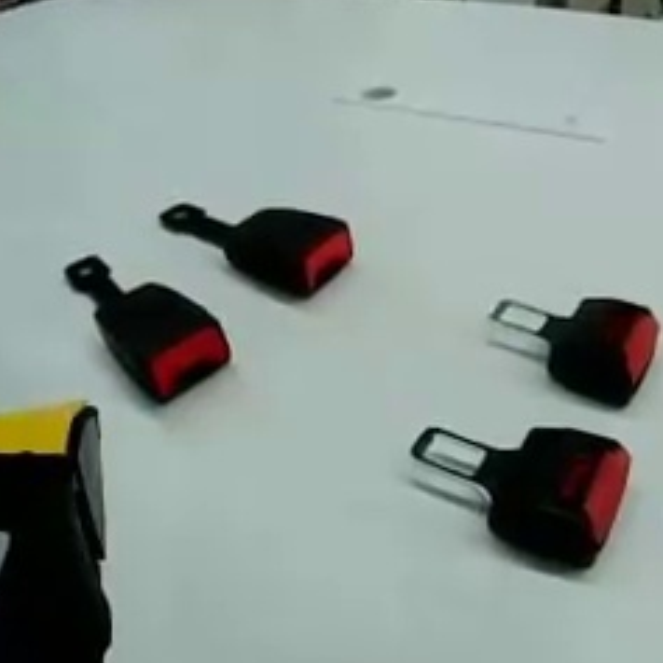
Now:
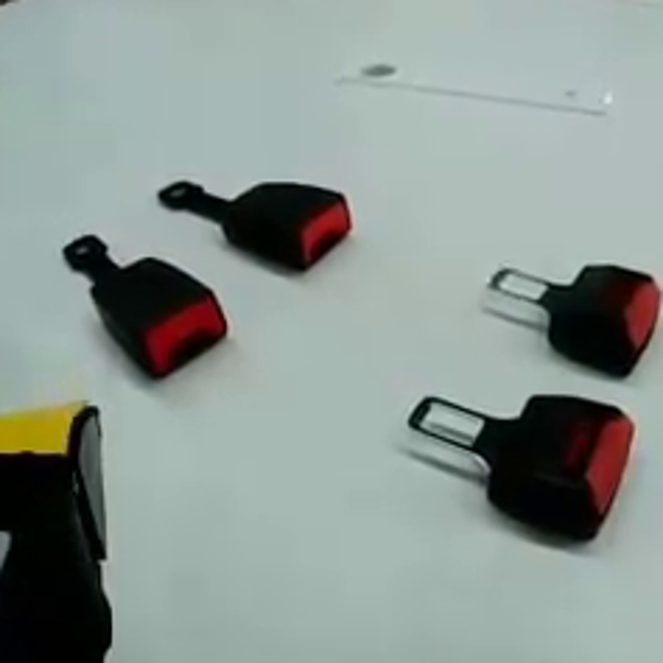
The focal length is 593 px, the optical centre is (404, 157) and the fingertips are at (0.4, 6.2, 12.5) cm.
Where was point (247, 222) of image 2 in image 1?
[250, 247]
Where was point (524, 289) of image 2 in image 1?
[525, 320]
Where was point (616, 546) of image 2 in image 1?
[613, 574]
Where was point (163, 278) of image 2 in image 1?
[167, 303]
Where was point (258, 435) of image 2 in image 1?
[262, 461]
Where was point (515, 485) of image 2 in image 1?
[515, 515]
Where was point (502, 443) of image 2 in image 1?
[503, 474]
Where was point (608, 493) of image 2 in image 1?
[605, 523]
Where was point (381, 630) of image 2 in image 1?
[383, 653]
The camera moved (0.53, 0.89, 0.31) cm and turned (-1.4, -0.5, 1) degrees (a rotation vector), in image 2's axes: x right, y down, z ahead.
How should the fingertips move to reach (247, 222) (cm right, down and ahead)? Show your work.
Same point in image 1: (250, 247)
Lens distortion: too large to triangulate
Depth by eye ≈ 35.3 cm
Right of the camera ≈ -9.6 cm
Down from the camera ≈ 4.0 cm
Offset = (right, down, depth) − fingertips = (-9.6, 4.0, 35.3) − (0.4, 6.2, 12.5) = (-10.0, -2.2, 22.8) cm
Between the fingers? no
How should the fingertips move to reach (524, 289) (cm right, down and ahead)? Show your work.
Same point in image 1: (525, 320)
Lens distortion: too large to triangulate
Depth by eye ≈ 30.6 cm
Right of the camera ≈ 6.4 cm
Down from the camera ≈ 7.0 cm
Offset = (right, down, depth) − fingertips = (6.4, 7.0, 30.6) − (0.4, 6.2, 12.5) = (6.0, 0.8, 18.1) cm
Between the fingers? no
